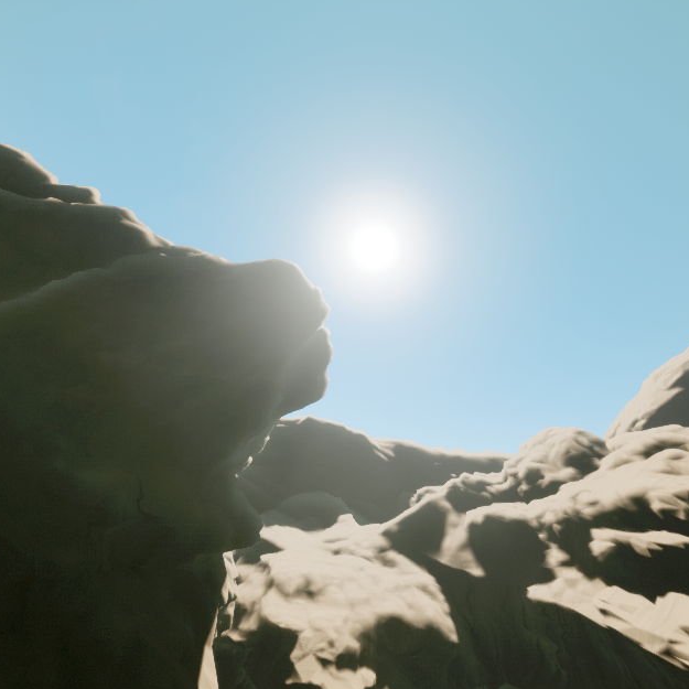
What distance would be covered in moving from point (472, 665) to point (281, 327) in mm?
25441

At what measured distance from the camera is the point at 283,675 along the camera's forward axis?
59.8 feet

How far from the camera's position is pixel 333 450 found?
5630 cm

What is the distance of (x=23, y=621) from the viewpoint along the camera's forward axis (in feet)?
29.7

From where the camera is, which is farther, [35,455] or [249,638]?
[249,638]

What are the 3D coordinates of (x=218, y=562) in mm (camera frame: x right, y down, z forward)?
(-5373, 9324, 14913)

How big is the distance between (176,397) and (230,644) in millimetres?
17452

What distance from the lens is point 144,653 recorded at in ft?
33.2

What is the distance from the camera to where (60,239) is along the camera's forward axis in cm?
2150

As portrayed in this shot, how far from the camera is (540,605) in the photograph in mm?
22217

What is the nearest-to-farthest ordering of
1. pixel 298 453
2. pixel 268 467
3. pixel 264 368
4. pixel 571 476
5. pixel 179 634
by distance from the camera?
1. pixel 179 634
2. pixel 264 368
3. pixel 571 476
4. pixel 268 467
5. pixel 298 453

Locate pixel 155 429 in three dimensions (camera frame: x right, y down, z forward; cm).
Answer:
(-858, 388, 1593)

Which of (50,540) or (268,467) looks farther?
(268,467)

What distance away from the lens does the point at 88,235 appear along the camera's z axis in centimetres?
2217

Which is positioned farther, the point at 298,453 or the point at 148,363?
the point at 298,453

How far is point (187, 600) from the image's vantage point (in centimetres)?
1307

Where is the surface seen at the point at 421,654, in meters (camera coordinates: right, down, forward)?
(4.89, 19.79, 22.34)

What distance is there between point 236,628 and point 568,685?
20.1 metres

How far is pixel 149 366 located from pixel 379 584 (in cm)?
2307

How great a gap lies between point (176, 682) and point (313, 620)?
13.7 metres

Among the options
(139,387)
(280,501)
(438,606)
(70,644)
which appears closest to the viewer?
(70,644)

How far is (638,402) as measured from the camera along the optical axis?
241 ft

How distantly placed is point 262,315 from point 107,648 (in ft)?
47.4
